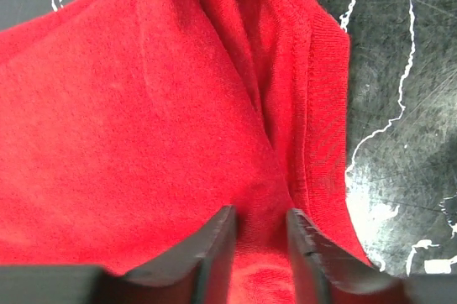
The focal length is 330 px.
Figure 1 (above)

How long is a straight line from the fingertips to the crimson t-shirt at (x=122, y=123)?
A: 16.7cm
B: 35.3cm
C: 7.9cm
C
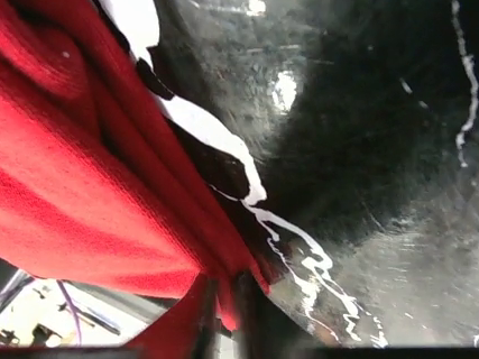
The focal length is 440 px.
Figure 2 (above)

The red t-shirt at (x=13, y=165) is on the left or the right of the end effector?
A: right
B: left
B
